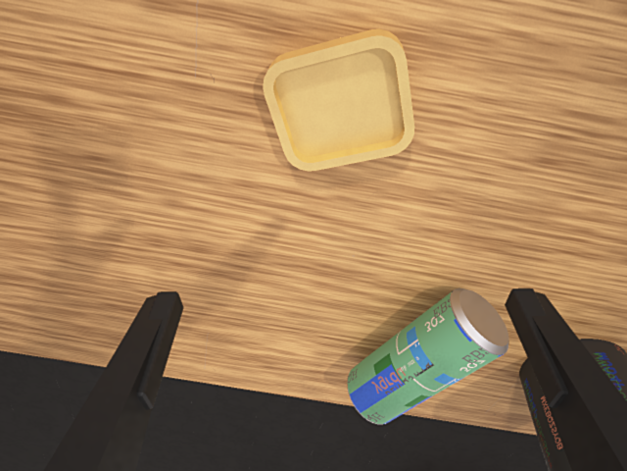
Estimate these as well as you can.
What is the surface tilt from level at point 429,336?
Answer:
69°
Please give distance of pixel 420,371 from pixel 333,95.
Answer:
200 millimetres
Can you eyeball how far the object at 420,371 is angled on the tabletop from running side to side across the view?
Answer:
58°
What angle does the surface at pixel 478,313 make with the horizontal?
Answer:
90°
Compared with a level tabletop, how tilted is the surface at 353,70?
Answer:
0°
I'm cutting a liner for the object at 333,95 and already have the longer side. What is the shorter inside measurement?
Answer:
53 millimetres
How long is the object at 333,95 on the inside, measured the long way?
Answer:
62 millimetres
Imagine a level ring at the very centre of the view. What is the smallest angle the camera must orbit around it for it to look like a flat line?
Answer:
51°
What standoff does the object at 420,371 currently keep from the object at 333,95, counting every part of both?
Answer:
117 millimetres
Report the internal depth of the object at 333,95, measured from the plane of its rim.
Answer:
8 millimetres
